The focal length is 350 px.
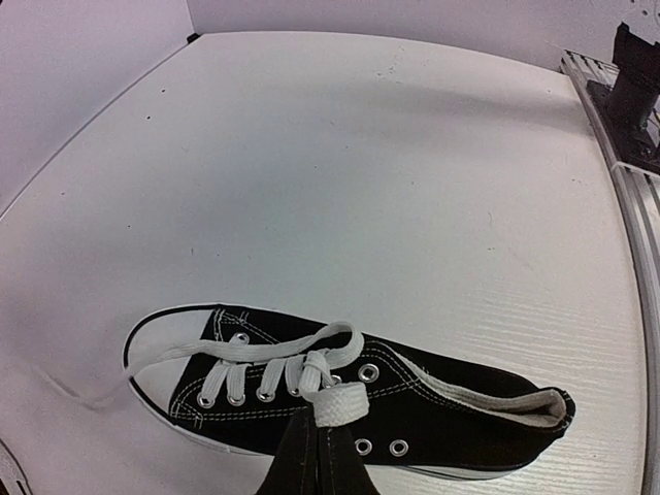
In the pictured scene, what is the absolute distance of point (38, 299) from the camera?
25.4 centimetres

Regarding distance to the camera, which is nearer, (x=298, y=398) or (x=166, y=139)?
(x=298, y=398)

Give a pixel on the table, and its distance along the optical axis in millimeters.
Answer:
(392, 186), 300 millimeters

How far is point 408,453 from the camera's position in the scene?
144mm

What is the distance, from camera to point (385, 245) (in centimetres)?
26.2

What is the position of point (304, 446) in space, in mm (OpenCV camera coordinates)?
(-4, 47, 71)

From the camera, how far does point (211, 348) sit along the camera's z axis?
0.576ft

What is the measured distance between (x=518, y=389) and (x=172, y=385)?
18.4cm

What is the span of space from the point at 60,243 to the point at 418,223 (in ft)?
1.138

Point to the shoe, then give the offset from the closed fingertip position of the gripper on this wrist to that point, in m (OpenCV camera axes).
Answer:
(443,418), offset (0.058, 0.032, 0.052)

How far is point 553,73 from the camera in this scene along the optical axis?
0.441 metres

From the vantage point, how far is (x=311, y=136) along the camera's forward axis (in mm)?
354

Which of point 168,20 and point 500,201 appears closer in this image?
point 500,201

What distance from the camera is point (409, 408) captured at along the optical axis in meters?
0.150

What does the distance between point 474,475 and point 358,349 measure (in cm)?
11.0

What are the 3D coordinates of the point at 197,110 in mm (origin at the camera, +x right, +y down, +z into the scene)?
(-160, -168, 414)

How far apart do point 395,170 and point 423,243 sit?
0.085 m

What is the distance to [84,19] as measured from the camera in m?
0.400

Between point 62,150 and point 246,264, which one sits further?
point 62,150
